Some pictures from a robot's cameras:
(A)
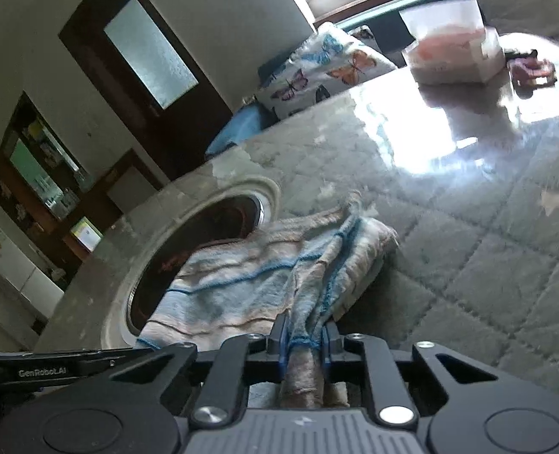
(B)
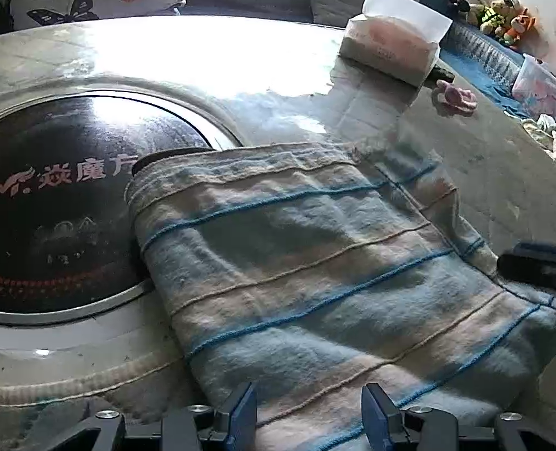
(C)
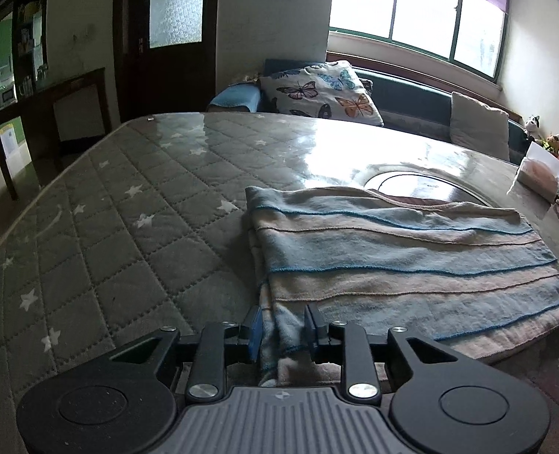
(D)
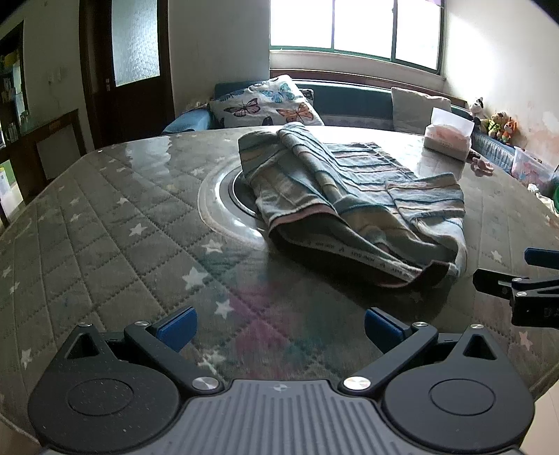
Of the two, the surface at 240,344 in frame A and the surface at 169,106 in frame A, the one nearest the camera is the surface at 240,344 in frame A.
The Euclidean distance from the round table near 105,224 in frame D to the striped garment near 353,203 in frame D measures 1.0 feet.
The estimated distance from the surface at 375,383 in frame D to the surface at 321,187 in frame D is 0.7 feet.
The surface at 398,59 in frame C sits 6.7 feet from the camera.
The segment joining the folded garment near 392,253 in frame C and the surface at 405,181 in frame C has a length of 0.6 feet.
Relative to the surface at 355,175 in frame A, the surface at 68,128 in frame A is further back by 6.9 feet.
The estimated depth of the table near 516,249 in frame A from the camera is 0.5 feet.
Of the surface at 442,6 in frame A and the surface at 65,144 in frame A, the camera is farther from the surface at 65,144 in frame A.
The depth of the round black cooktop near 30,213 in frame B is 0.8 feet.
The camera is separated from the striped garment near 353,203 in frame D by 0.8 feet.
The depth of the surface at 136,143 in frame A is 8.0 feet.
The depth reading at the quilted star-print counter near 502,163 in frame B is 1.4 feet.
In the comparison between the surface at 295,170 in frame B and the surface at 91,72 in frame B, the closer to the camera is the surface at 295,170 in frame B.
